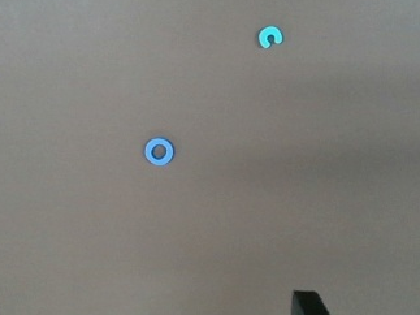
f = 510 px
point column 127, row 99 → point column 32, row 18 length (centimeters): 14
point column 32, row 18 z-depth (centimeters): 55
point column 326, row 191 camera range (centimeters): 62
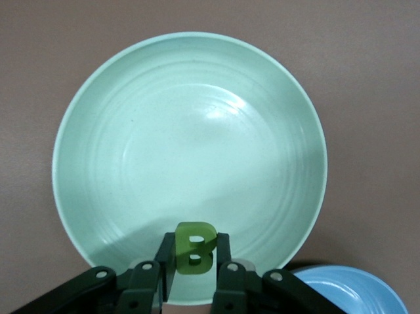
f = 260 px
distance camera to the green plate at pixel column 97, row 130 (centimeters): 18
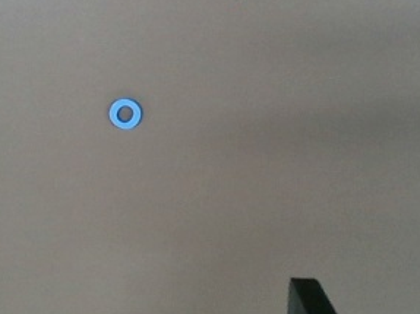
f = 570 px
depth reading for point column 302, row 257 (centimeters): 66
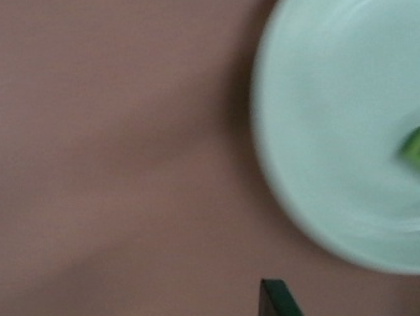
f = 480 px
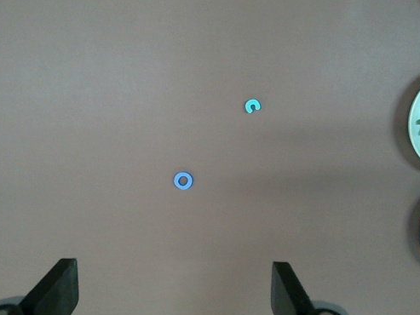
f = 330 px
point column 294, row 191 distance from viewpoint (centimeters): 62
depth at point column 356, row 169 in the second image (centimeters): 24
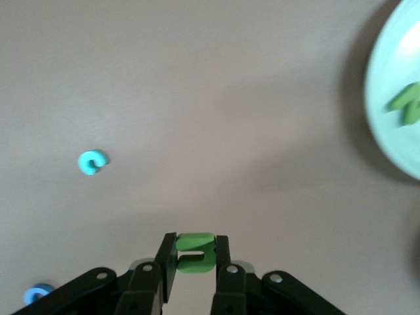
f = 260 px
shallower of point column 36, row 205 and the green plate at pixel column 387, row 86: green plate at pixel column 387, row 86
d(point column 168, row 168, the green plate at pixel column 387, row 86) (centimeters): 22
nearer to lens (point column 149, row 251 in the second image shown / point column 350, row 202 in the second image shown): point column 149, row 251 in the second image shown
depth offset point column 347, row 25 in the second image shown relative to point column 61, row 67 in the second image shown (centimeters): 4
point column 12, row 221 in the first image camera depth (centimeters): 61
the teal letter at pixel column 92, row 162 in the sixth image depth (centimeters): 26
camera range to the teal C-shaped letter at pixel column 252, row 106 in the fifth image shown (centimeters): 59
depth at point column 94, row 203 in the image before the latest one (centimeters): 61
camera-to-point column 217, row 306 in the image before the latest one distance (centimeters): 65
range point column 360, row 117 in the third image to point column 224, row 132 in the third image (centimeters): 14
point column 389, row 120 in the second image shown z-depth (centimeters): 24
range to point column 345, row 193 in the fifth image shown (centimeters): 62
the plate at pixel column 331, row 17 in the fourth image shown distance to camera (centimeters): 26
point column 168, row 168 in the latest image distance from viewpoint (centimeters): 26
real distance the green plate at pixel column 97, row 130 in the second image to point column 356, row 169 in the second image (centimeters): 22
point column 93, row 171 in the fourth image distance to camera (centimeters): 26
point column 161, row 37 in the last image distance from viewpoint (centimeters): 24
